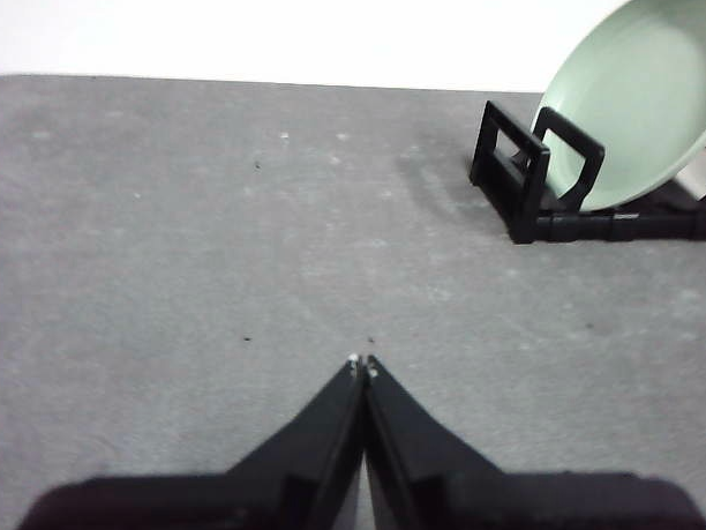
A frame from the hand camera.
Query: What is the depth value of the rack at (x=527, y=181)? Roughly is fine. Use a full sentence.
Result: The picture puts the rack at (x=527, y=181) at a depth of 40 cm.
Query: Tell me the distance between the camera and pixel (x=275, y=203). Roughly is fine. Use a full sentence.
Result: The picture puts pixel (x=275, y=203) at a depth of 44 cm.
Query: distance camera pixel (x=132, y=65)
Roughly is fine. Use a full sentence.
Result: From where the picture was taken, pixel (x=132, y=65) is about 69 cm away.
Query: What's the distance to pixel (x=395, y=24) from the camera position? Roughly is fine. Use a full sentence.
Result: In camera coordinates, pixel (x=395, y=24) has a depth of 71 cm.
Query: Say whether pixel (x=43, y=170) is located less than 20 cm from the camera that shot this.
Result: No
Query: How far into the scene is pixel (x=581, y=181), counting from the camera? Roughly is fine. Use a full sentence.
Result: The distance between the lens and pixel (x=581, y=181) is 41 cm.
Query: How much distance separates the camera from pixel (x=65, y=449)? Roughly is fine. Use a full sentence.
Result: The distance between the lens and pixel (x=65, y=449) is 24 cm.
